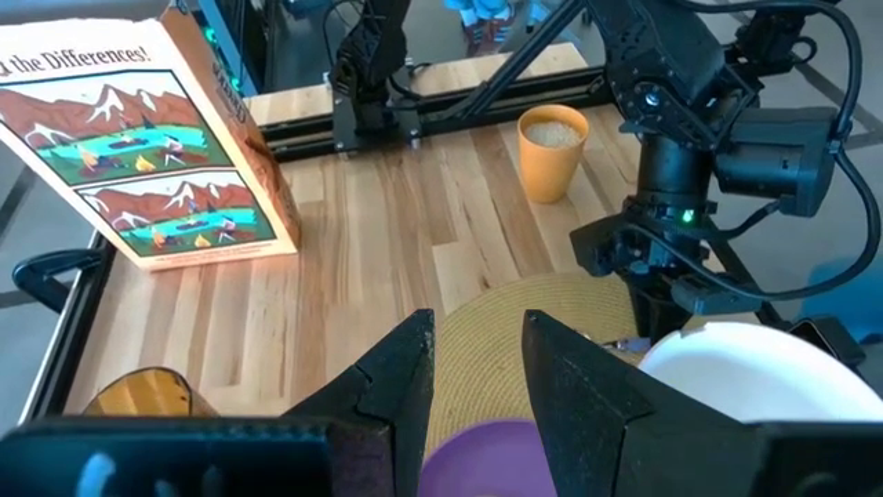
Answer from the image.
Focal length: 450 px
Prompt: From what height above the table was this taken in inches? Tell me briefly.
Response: The camera is 17.3 inches above the table.

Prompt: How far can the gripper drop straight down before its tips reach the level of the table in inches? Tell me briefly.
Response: The fingertips are 13.3 inches off the table.

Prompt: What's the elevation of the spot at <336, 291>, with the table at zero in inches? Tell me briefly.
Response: Measured up from the table, the spot at <336, 291> is at 0.0 inches.

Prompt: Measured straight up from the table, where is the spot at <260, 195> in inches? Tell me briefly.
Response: Relative to the table, the height of the spot at <260, 195> is 4.1 inches.

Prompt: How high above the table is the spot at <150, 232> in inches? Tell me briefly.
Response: The spot at <150, 232> is 2.8 inches above the table.

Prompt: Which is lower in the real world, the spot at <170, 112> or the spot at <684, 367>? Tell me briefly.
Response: The one that's lower is the spot at <684, 367>.

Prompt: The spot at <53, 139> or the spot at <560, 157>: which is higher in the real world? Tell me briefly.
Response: The one that's higher is the spot at <53, 139>.

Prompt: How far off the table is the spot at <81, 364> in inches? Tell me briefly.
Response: Relative to the table, the height of the spot at <81, 364> is 0.0 inches.

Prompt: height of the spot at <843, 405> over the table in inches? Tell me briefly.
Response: The spot at <843, 405> is 3.2 inches above the table.

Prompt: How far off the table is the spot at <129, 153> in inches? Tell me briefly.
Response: Relative to the table, the height of the spot at <129, 153> is 7.1 inches.

